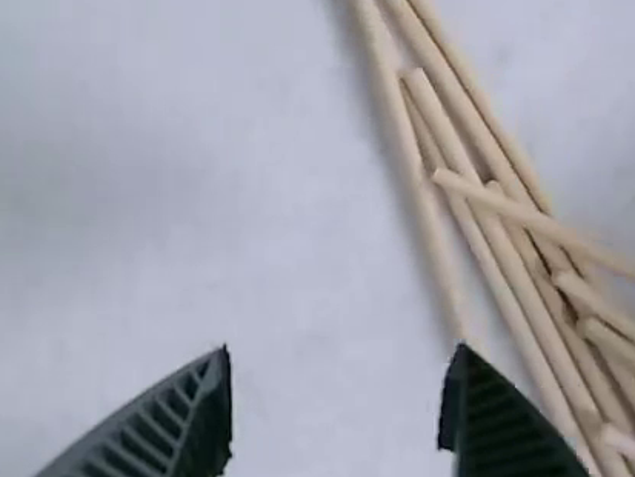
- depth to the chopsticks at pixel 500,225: 0.206 m
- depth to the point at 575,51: 0.203 m
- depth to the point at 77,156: 0.207 m
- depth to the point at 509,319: 0.207 m
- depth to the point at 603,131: 0.204 m
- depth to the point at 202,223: 0.208 m
